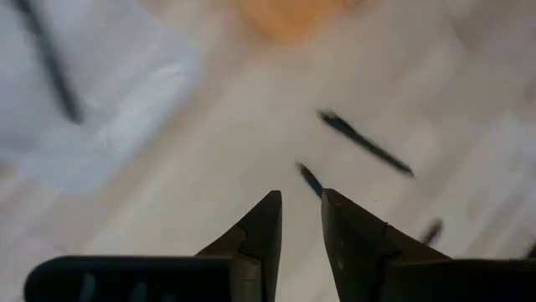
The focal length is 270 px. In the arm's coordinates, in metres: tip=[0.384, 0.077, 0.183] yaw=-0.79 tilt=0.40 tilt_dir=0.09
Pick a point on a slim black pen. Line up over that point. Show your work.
Slim black pen: pixel (51, 62)
Spot straight below the gripper: (235, 163)
Gap right in the image ≈ -0.166 m
Gap up in the image ≈ 0.095 m
Image right, in the arm's axes = (cos(yaw), sin(yaw)) = (cos(-0.79), sin(-0.79)) = (0.704, -0.710)
Image up, in the arm's axes = (-sin(yaw), cos(yaw)) = (0.710, 0.704)
Move = gap right × image right + gap up × image up = -0.166 × (0.704, -0.710) + 0.095 × (0.710, 0.704) = (-0.049, 0.185) m
Target = tip + move = (0.384, 0.077) + (-0.049, 0.185) = (0.335, 0.262) m
Distance to move = √((-0.049)² + 0.185²) = 0.191 m
Lined up before moving (within 0.02 m)? 0.191 ≥ 0.02, so no
